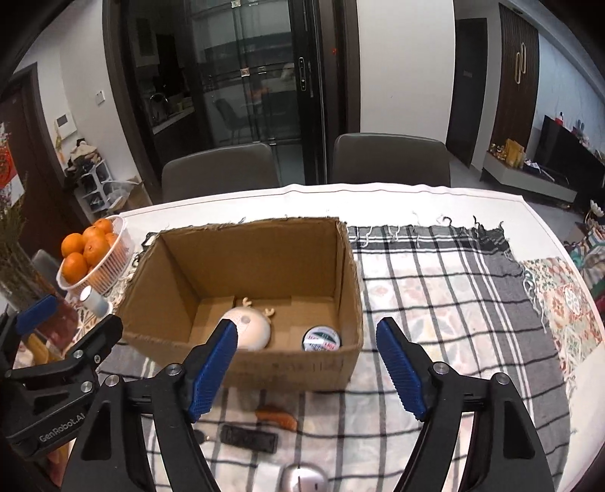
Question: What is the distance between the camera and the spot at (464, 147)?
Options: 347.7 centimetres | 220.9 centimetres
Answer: 220.9 centimetres

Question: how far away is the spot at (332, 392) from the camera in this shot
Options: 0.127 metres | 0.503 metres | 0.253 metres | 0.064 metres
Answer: 0.253 metres

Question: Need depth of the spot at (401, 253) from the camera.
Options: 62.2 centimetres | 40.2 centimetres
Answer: 40.2 centimetres

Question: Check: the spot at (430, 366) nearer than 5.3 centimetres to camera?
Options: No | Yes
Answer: No

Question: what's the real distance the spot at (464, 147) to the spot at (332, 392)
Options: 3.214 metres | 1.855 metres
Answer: 3.214 metres

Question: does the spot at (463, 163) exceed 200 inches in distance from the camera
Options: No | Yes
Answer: No

